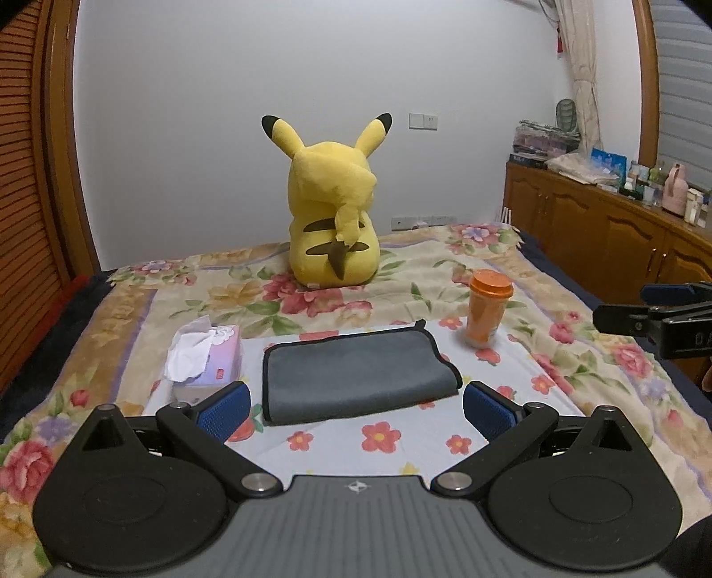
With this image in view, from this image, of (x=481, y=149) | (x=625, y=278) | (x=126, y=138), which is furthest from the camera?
(x=481, y=149)

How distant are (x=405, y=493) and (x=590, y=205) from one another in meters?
1.677

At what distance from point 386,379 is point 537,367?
0.287 metres

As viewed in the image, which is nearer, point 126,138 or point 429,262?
point 429,262

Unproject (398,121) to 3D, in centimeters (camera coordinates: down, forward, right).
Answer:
(-101.5, 158.4, 21.0)

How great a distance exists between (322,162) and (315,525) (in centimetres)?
73.8

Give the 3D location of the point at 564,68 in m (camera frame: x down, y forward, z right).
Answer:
(-1.557, 1.405, 1.330)

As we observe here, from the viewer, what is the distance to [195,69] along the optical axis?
3.888ft

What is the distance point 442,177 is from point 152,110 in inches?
66.08

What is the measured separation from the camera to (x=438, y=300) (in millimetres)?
778

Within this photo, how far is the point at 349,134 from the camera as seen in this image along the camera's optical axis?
157.5 cm

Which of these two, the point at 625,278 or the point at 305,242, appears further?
the point at 625,278

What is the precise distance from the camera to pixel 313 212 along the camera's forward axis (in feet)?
2.543

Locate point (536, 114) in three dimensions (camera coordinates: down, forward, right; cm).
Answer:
(-125.5, 165.1, 114.9)

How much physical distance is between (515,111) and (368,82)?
0.942 metres

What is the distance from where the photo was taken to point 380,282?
0.858 m

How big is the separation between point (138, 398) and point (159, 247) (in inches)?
57.68

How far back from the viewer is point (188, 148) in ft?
4.593

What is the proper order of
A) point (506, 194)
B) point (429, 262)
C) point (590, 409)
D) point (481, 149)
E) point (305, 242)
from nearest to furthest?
point (590, 409), point (305, 242), point (429, 262), point (481, 149), point (506, 194)

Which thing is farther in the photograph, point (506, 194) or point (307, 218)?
point (506, 194)

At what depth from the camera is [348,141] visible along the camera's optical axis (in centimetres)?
159.4

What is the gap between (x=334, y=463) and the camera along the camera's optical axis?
15.17 inches

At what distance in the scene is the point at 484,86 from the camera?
1.531 meters
